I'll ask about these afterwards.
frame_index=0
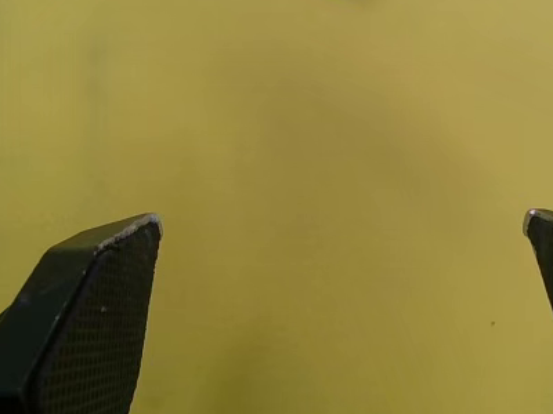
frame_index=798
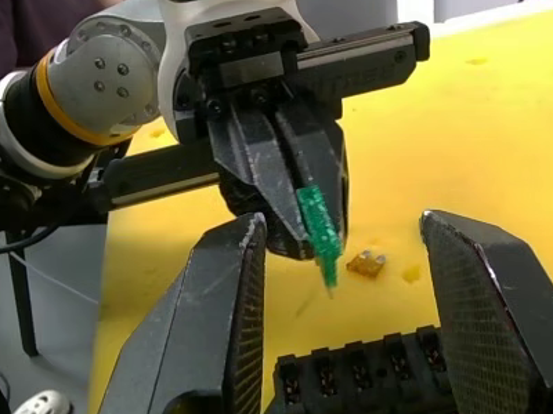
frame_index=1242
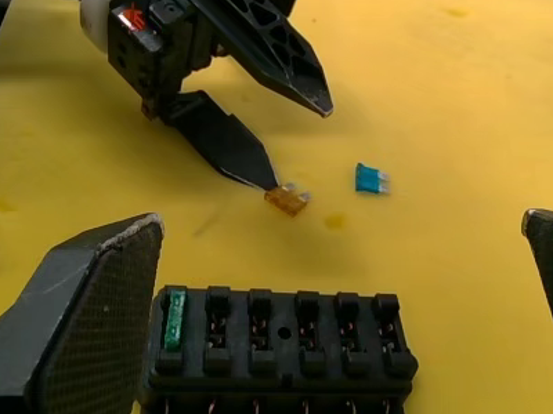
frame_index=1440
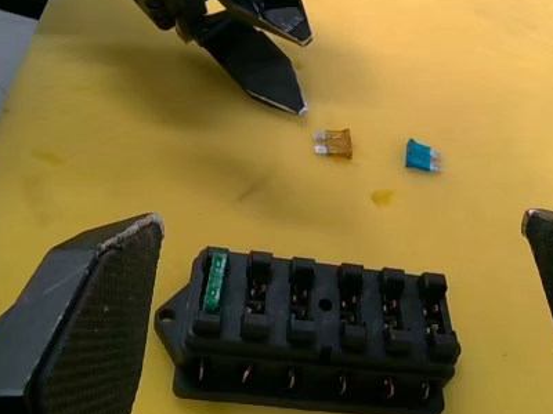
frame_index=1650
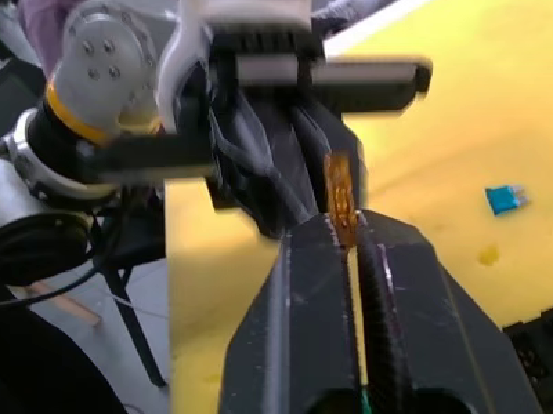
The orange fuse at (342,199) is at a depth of 0.099 m.
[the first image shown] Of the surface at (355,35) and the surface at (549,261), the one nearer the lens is the surface at (549,261).
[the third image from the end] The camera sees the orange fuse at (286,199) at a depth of 0.272 m.
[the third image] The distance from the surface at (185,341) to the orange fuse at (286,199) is 0.107 m.
